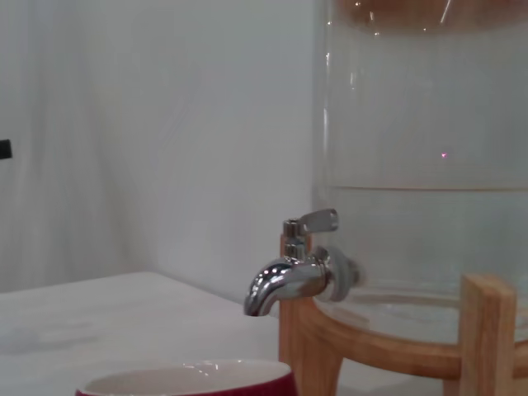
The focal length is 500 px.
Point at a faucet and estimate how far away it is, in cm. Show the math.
Position in the image: (325, 274)
Edges: (289, 219), (304, 296)
Size in the image = √((304 − 289)² + (296 − 219)²) = 78 px
Physical size ≈ 4.4 cm
Depth = focal length × physical size ÷ size in the image = 500 × 4.4 ÷ 78 = 28.2 cm
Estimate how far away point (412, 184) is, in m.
0.27
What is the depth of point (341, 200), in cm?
29.0
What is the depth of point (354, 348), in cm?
27.0
